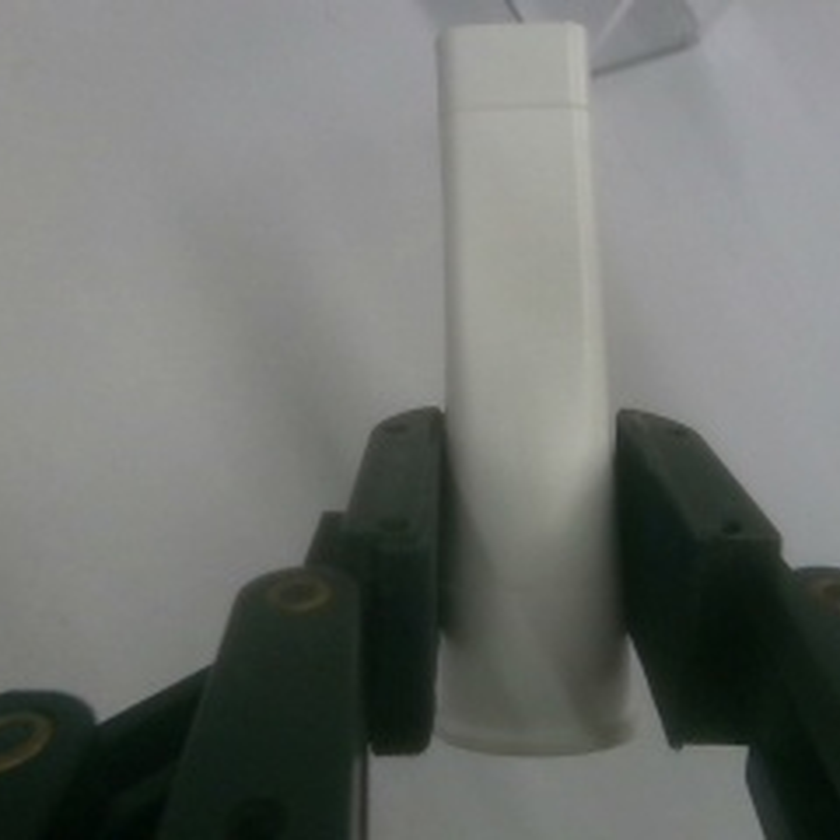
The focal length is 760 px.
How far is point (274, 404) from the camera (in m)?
0.158
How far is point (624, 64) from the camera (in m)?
0.210
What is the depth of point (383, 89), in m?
0.185
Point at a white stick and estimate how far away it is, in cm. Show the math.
Pixel: (526, 351)
Edge pixels: (446, 390), (607, 390)
Apparent size = 607 - 446 = 161 px
Actual size ~ 1.9 cm
Distance = focal length * actual size / apparent size = 760 * 1.9 / 161 = 9.0 cm
